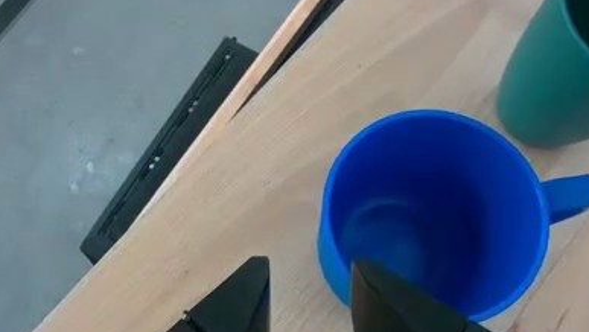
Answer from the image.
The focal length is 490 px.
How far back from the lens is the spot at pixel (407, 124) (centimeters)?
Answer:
21.2
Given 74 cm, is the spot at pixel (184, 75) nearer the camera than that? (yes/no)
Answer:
no
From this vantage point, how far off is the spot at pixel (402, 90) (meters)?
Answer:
0.346
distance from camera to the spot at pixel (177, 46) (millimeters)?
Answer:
1350
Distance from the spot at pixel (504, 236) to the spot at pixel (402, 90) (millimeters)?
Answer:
153
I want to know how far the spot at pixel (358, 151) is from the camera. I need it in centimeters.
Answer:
21.1
